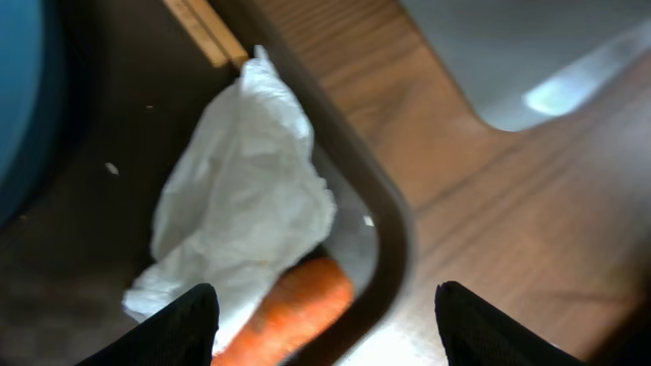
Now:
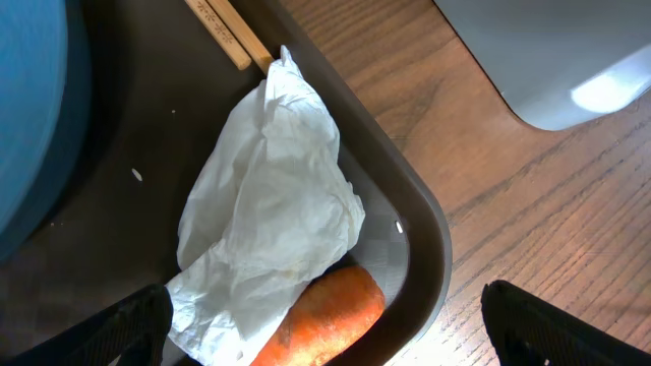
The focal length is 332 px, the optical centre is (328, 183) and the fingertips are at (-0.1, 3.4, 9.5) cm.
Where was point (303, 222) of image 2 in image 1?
[276, 215]
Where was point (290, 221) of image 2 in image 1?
[263, 213]
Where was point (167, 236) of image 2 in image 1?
[141, 230]
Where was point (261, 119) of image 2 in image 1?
[236, 116]
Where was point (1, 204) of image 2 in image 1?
out of view
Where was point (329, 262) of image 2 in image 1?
[301, 253]
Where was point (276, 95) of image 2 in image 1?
[250, 92]
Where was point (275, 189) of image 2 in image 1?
[249, 183]
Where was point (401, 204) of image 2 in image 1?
[370, 199]
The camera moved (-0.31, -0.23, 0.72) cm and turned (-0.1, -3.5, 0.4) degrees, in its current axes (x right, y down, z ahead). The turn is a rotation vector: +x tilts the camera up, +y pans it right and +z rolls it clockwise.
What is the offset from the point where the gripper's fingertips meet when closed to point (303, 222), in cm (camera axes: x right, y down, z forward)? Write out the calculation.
In image 1: (276, 215)
Lens distortion: small
With the camera's turn undone = (276, 215) rotated by (0.1, 3.5, -0.4) degrees = (297, 214)
Shift in y = 214 - 222 = -8 px, too small to triangulate
Estimated depth ≈ 12.5 cm
Right of the camera = (x - centre x) * depth / focal length = (303 - 328) * 12.5 / 332 = -0.9 cm
Down from the camera = (y - centre y) * depth / focal length = (222 - 183) * 12.5 / 332 = 1.5 cm
From the fingertips = (right, down, depth) - fingertips = (-0.9, 1.5, 12.5) - (-0.1, 3.4, 9.5) = (-0.8, -1.9, 3.0) cm
Would closing now pinch that exact spot? no
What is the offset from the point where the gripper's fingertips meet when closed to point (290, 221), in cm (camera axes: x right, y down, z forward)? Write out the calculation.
In image 1: (263, 213)
Lens distortion: small
With the camera's turn undone = (263, 213) rotated by (0.1, 3.5, -0.4) degrees = (284, 212)
Shift in y = 212 - 221 = -9 px, too small to triangulate
Estimated depth ≈ 12.5 cm
Right of the camera = (x - centre x) * depth / focal length = (290 - 328) * 12.5 / 332 = -1.4 cm
Down from the camera = (y - centre y) * depth / focal length = (221 - 183) * 12.5 / 332 = 1.4 cm
From the fingertips = (right, down, depth) - fingertips = (-1.4, 1.4, 12.5) - (-0.1, 3.4, 9.5) = (-1.3, -2.0, 3.0) cm
Would closing now pinch that exact spot? no
